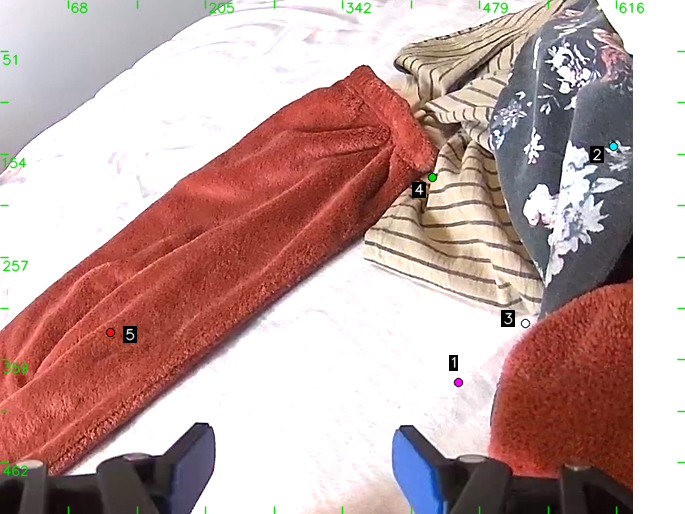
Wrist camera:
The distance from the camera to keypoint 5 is 33.3 centimetres.
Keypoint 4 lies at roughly 30.5 centimetres from the camera.
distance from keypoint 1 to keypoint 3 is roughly 4.9 centimetres
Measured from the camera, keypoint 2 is 16.1 centimetres away.
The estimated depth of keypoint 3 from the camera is 24.3 centimetres.
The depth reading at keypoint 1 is 23.8 centimetres.
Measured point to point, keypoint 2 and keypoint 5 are 32.9 centimetres apart.
